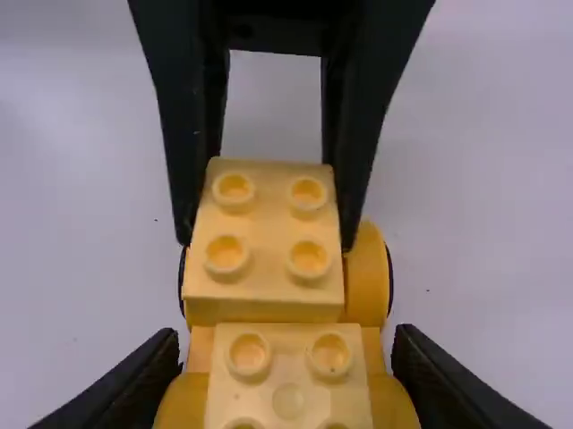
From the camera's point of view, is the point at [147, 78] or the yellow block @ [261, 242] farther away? the point at [147, 78]
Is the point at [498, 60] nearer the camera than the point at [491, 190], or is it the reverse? the point at [491, 190]
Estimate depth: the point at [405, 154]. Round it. 17 cm
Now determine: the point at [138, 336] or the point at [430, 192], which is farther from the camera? the point at [430, 192]
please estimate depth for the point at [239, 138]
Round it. 18 cm
